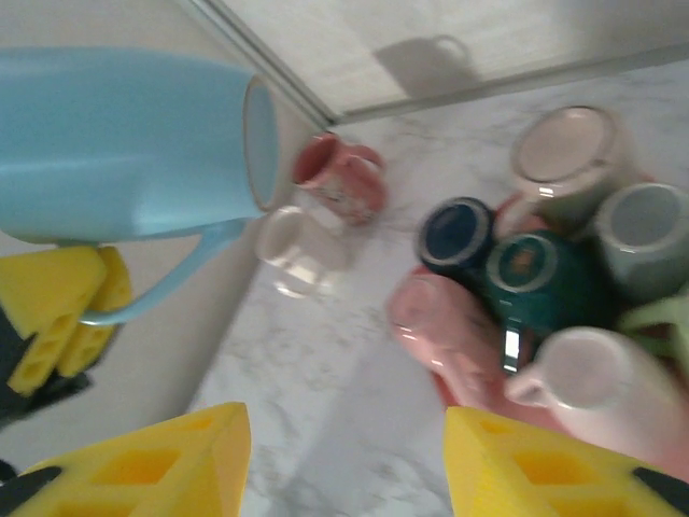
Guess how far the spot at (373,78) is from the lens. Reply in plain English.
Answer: The depth is 709 mm.
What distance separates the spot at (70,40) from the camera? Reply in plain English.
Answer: Estimated at 591 mm.
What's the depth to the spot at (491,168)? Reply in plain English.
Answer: Its depth is about 521 mm.
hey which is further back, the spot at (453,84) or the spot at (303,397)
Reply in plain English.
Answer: That's the spot at (453,84).
